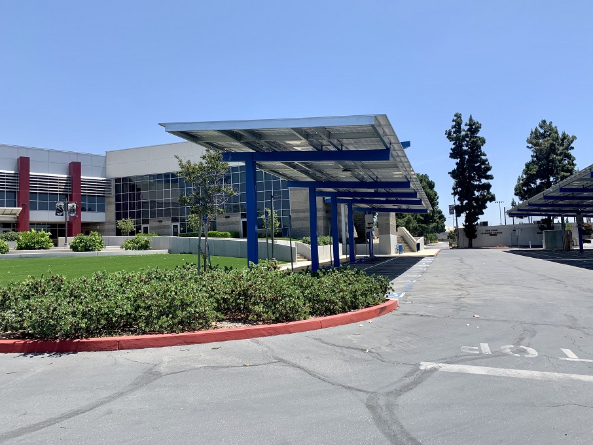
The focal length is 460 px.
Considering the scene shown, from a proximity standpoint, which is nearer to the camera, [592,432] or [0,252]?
[592,432]

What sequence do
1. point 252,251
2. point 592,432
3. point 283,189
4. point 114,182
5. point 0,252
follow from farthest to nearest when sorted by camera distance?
point 114,182, point 283,189, point 0,252, point 252,251, point 592,432

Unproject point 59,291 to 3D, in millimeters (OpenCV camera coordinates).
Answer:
(-4448, 1295, 8555)

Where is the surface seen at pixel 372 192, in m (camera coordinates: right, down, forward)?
(4.88, -1.95, 29.22)

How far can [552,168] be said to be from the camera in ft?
211

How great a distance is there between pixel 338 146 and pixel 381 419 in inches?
519

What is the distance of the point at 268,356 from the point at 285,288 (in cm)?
268

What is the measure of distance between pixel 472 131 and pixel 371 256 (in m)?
34.9

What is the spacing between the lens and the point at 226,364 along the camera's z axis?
19.8 feet

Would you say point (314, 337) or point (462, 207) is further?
point (462, 207)

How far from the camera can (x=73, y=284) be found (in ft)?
28.7

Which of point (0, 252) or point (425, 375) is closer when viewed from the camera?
point (425, 375)

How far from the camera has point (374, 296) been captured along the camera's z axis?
10.3 m

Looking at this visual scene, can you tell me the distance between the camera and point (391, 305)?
10.5 m

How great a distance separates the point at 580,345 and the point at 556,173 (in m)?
66.2

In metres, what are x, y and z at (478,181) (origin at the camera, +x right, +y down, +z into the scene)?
(25.28, -5.67, 63.28)

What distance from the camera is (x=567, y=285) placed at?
15000 millimetres

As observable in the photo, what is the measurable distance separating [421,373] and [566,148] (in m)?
71.0

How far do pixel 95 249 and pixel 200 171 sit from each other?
21931 millimetres

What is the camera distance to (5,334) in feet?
24.8

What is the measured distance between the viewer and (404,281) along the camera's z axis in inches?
714

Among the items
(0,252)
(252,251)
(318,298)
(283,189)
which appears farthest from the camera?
(283,189)

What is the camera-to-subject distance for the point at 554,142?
64.5m
